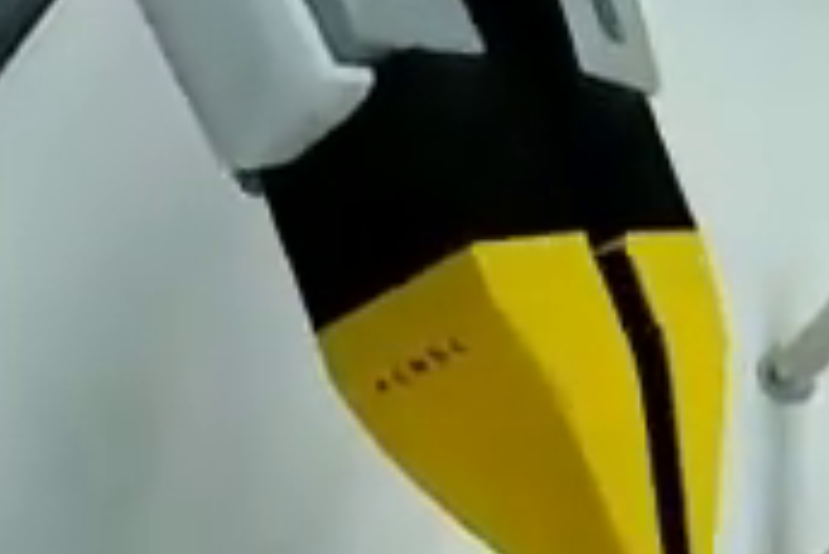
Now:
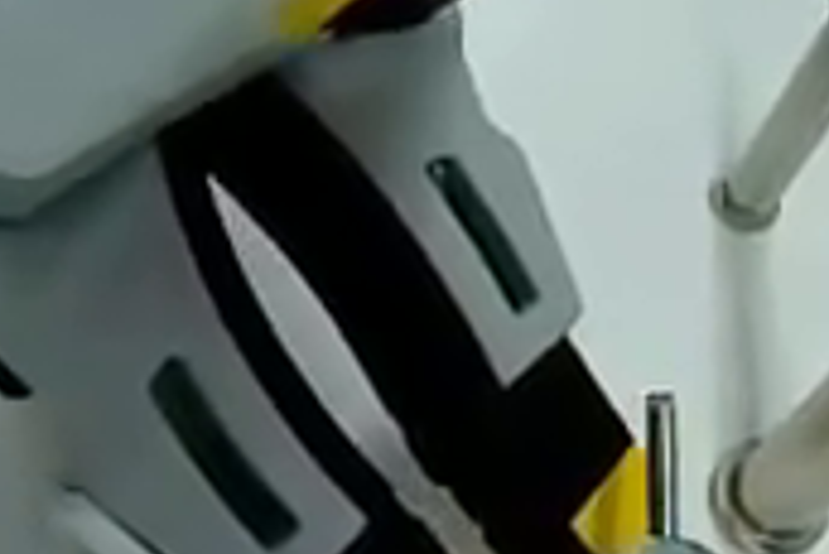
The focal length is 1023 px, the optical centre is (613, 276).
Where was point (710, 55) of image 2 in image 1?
[767, 245]
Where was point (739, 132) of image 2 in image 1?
[787, 324]
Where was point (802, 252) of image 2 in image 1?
out of view
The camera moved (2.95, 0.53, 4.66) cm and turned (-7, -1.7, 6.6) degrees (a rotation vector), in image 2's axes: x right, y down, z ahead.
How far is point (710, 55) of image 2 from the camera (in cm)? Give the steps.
In image 1: (767, 245)
Lens distortion: small
Corrected for the turn = (767, 245) rotated by (7, 1.7, -6.6) degrees = (788, 99)
Disparity in x = 788 - 710 = 78 px
Pixels from centre = 788 - 613 = 175 px
Depth = (focal length * move right - pixels from centre * move ahead) / disparity = (1023 * 2.95 - 175 * 4.66) / 78 = (3017.85 - 815.5) / 78 = 2202.35 / 78 = 28.2 cm
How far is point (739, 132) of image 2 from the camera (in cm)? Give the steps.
In image 1: (787, 324)
Lens distortion: small
Corrected for the turn = (787, 324) rotated by (7, 1.7, -6.6) degrees = (816, 177)
Disparity in x = 816 - 739 = 77 px
Pixels from centre = 816 - 613 = 203 px
Depth = (focal length * move right - pixels from centre * move ahead) / disparity = (1023 * 2.95 - 203 * 4.66) / 77 = (3017.85 - 945.98) / 77 = 2071.87 / 77 = 26.9 cm
